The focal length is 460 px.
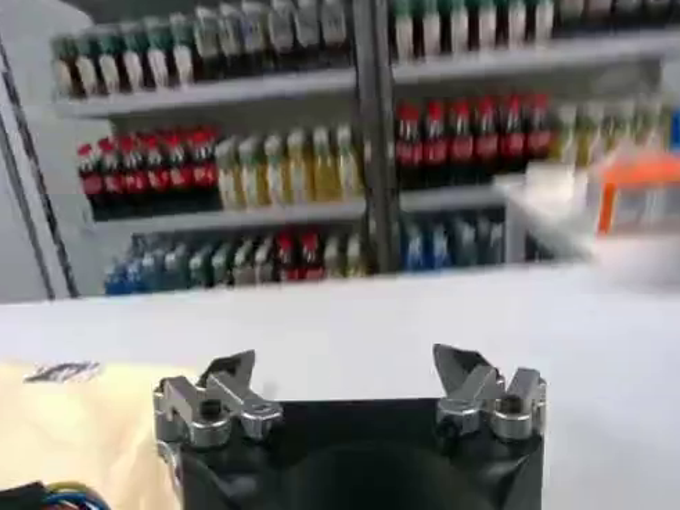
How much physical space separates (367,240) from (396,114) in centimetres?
38.6

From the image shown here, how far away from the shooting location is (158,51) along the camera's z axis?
4.236 feet

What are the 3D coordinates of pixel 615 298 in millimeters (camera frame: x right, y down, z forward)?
(307, 49, 511)

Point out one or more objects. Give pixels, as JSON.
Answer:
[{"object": "cream fabric", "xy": [32, 431]}]

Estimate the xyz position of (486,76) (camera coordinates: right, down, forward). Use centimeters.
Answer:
(47.0, -57.0, 148.1)

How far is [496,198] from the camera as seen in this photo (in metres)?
1.276

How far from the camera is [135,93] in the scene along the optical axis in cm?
132.1

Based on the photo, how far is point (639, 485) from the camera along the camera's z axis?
11.10 inches

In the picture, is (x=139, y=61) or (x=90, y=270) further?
(x=90, y=270)

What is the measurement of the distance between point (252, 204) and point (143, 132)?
55.7 centimetres

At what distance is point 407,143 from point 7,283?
6.807 ft

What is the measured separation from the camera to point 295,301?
22.82 inches

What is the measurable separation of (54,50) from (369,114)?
943 mm

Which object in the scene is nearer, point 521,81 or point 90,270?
point 521,81

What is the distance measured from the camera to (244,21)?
4.176 ft

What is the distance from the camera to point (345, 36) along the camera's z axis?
1280 millimetres

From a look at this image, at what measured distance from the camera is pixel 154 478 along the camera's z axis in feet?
1.031

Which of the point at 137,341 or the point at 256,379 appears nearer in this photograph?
the point at 256,379
